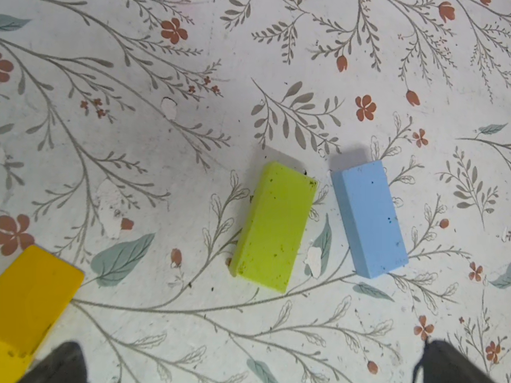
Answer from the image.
[request] To spot the blue block @ 364,202 near the end of an edge-to-edge sweep of the photo, should the sweep begin at the right or left edge?
[reply] left
[request] Would moving the yellow block @ 3,328 leftward in the camera view bring it horizontally closer to the blue block @ 364,202?
[reply] no
[request] A graduated filter darkens the photo progressively toward its bottom edge. Which of the yellow block @ 3,328 or the green block @ 283,200 gets darkened more?
[reply] the yellow block
[request] Is pulling the green block @ 283,200 to the right in the photo a way to move it away from the yellow block @ 3,328?
[reply] yes
[request] With image rows numbered from the top starting at zero, is the row number of the blue block @ 364,202 smaller than that of the yellow block @ 3,328?
[reply] yes
